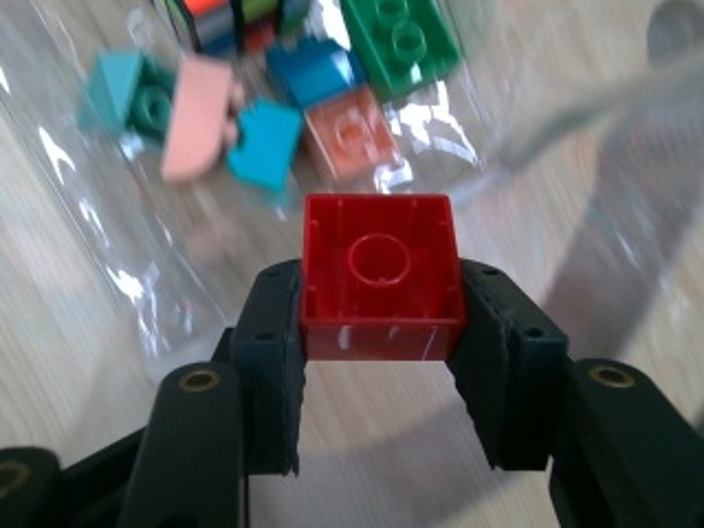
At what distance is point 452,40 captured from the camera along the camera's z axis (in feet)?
0.611

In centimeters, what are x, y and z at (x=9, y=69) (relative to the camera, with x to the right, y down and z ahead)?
(-14.0, -8.0, 19.0)

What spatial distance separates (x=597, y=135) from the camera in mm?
262

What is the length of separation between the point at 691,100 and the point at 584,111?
73 mm

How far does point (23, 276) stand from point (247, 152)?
0.353 feet

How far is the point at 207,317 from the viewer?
0.695 ft

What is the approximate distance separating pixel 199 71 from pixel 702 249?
0.287m

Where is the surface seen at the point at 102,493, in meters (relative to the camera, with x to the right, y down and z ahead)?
(-0.032, 0.029, 0.060)

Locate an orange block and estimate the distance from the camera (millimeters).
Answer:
[346,135], 201 millimeters

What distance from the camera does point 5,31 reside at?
0.190 meters

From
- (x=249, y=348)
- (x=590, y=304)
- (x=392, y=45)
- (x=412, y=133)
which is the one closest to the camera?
(x=249, y=348)

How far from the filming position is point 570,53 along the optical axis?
25.7 cm

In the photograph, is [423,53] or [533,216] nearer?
[423,53]

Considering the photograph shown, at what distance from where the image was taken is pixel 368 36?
0.185 meters

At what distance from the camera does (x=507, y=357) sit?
74mm

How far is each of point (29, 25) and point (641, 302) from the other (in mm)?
328

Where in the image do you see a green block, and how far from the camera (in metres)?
(401,42), 0.188 metres

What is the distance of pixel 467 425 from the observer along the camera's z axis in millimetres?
244

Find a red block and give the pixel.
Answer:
(379,276)

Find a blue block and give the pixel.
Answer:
(313,69)

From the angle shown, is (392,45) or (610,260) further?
(610,260)
